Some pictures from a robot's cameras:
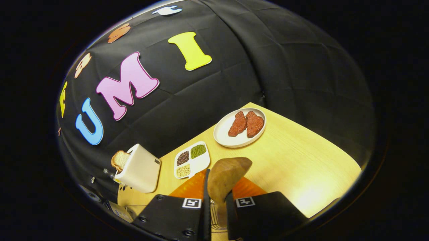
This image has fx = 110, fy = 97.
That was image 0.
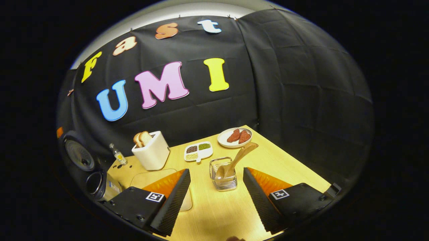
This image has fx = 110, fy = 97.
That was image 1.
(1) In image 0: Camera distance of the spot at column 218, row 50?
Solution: 52.2cm.
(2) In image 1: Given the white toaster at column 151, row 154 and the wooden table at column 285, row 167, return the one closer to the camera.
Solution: the wooden table
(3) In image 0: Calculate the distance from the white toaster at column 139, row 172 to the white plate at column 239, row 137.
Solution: About 41.0cm.
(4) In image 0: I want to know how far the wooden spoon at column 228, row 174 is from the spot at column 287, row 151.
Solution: 23.9cm or so.
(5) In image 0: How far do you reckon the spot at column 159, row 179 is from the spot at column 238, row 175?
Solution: Roughly 44.5cm in a straight line.
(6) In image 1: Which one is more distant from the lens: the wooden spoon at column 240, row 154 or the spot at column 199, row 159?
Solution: The spot at column 199, row 159, I'd say.
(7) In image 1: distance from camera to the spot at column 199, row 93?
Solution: Somewhere near 74.3cm.
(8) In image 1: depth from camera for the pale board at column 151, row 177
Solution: Maybe 40.1cm.
